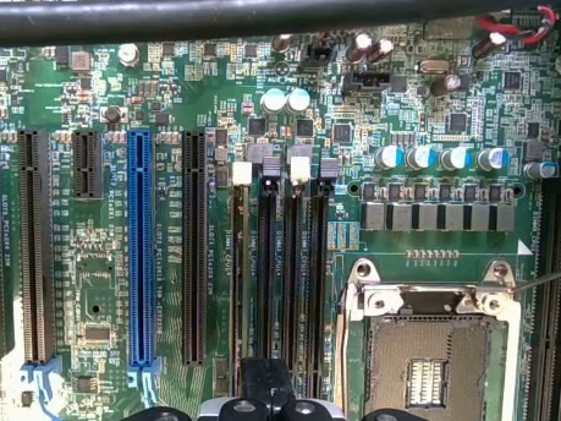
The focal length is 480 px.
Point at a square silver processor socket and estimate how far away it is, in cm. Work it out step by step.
Location: (430, 368)
Opposite edges: (365, 350), (519, 354)
Size in pixels = sqrt((519 - 365)^2 + (354 - 350)^2) = 154 px
Actual size ≈ 6.5 cm
Depth = focal length * actual size / size in pixels = 480 * 6.5 / 154 = 20.3 cm
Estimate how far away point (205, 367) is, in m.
0.198
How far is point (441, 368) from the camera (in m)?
0.198
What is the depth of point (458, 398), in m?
0.199
